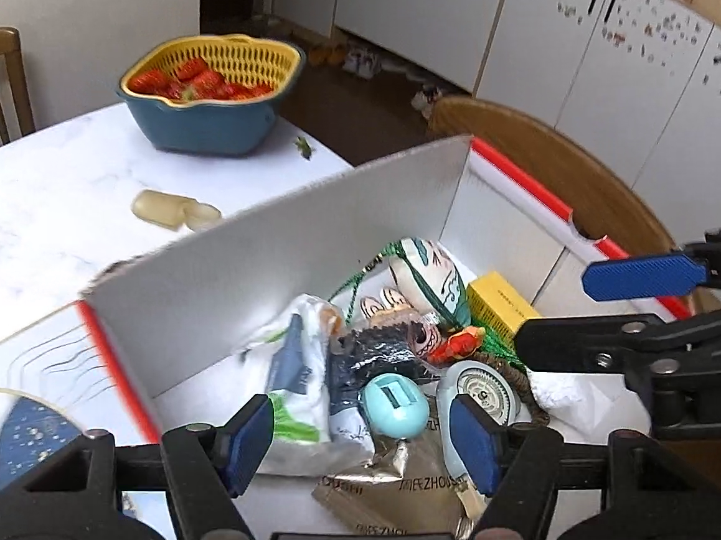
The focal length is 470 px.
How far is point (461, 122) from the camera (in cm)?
58.5
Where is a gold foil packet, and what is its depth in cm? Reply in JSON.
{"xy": [403, 491], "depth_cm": 22.0}
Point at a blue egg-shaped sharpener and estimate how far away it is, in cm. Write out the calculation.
Location: (393, 404)
Edges: (369, 422), (420, 391)
Size in pixels = √((420 - 369)² + (422 - 391)²) = 60 px
Actual size ≈ 3.0 cm
Distance = focal length × actual size / size in pixels = 470 × 3.0 / 60 = 23.5 cm
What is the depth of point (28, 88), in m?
0.873
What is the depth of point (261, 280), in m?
0.274
